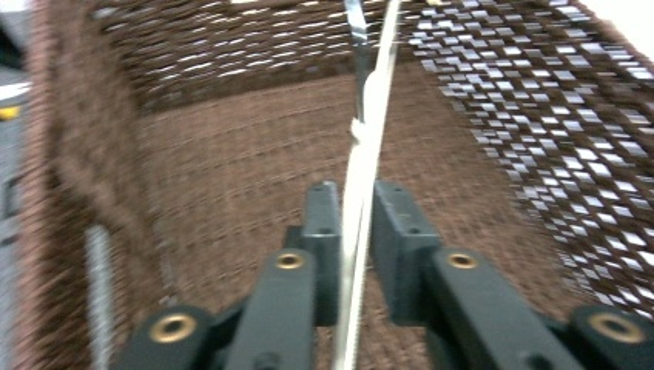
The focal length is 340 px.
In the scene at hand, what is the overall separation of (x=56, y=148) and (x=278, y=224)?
0.128m

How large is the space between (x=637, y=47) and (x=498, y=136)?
0.329ft

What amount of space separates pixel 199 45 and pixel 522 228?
0.852 feet

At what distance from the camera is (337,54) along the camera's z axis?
11.30 inches

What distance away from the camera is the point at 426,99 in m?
0.292

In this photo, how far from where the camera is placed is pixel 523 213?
9.47 inches

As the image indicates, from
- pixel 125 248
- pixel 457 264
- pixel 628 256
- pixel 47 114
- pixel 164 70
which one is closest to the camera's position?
pixel 457 264

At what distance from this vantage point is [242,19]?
23.2 cm

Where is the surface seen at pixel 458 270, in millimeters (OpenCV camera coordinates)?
(26, 17, 66)

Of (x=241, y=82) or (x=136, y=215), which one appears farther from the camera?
(x=241, y=82)

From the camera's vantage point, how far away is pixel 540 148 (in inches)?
8.80

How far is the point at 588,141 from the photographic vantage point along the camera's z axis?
193mm

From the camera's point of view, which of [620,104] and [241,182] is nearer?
[620,104]

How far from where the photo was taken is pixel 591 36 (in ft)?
0.565

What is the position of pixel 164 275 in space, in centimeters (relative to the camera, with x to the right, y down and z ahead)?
(-10.1, 5.6, 20.6)

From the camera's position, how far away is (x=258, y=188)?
0.790 feet

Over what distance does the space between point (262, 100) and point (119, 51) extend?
0.349 ft
